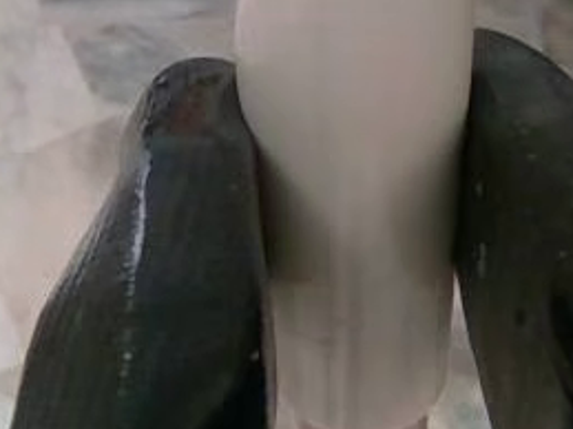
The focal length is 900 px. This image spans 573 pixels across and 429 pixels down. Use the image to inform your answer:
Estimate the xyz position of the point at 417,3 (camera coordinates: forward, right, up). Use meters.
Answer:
(0.070, 0.010, 0.017)

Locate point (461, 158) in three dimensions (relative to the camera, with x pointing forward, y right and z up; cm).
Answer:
(8.4, 1.6, 0.5)

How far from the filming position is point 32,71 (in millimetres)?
1299

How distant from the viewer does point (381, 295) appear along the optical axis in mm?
91

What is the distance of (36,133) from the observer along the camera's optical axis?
1.203m

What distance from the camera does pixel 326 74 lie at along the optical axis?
0.073 metres

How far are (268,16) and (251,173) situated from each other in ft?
0.044

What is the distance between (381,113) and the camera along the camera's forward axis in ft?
0.247

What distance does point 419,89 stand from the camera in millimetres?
76

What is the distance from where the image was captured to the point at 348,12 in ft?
0.226

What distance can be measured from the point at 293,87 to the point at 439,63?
1.3cm

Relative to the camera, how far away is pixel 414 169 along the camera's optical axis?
0.080 m

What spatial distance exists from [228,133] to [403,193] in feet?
0.055

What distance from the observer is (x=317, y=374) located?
0.104 meters

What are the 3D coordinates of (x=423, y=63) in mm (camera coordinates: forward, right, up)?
(74, 11, 13)
